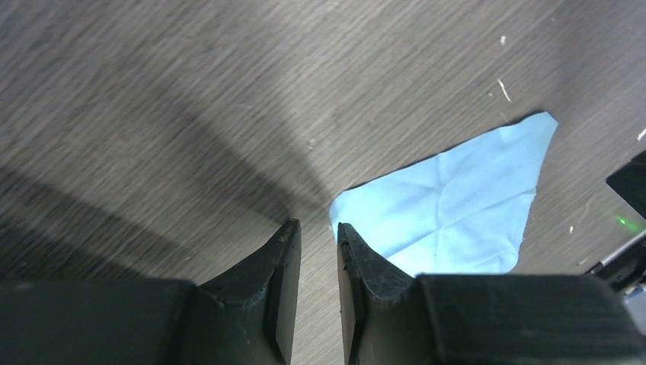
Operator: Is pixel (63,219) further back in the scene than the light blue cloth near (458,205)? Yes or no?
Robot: no
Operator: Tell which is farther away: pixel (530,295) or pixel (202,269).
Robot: pixel (202,269)
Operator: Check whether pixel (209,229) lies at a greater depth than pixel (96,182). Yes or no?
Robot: yes
